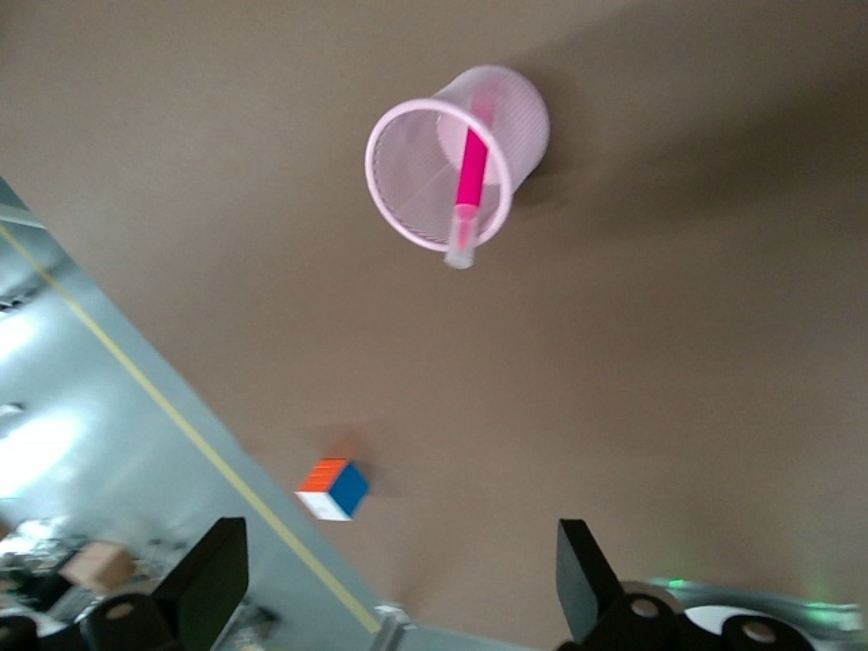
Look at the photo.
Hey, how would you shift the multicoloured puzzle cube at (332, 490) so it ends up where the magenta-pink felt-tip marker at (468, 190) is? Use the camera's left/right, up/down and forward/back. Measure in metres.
0.158 m to the right; 0.290 m up; 0.424 m back
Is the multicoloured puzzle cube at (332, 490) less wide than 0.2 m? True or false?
true
